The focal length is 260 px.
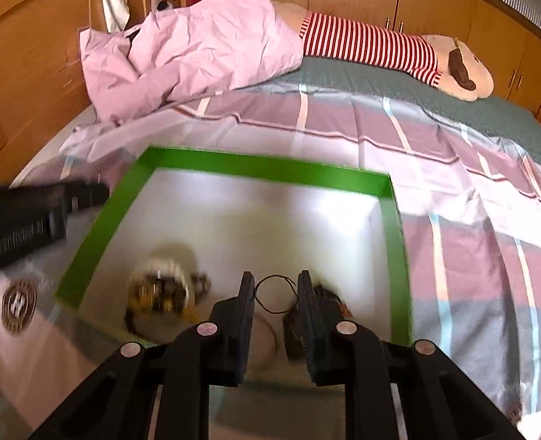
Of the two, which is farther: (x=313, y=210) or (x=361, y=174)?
(x=313, y=210)

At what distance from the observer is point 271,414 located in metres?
0.169

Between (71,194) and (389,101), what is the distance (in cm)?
60.8

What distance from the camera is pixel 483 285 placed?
0.232 metres

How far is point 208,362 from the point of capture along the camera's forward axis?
0.220 feet

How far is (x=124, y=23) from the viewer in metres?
0.458

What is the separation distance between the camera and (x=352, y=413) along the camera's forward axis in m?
0.047

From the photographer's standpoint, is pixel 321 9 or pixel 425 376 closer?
pixel 425 376

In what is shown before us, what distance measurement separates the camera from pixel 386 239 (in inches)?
9.13

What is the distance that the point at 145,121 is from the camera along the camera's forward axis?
403 millimetres

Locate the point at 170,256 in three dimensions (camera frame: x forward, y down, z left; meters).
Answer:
(0.264, 0.039, 0.107)

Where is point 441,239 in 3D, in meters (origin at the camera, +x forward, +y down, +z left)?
(0.278, 0.025, -0.216)

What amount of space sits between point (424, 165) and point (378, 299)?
0.278 metres

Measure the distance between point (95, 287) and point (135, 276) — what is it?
4.7cm

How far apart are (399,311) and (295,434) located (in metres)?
0.131

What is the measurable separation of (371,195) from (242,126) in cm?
26.3

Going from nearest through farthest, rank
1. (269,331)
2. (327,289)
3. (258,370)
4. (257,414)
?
(257,414) < (258,370) < (269,331) < (327,289)

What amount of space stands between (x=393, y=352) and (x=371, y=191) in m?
0.220

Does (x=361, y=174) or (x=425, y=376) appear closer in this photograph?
(x=425, y=376)

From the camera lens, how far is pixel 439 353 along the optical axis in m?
0.059

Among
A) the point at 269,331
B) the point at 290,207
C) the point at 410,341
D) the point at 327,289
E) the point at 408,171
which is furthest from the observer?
the point at 408,171

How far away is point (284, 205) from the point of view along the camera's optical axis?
0.302 meters

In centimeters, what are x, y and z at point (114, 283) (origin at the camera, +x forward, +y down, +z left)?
(23.5, 6.7, 16.5)
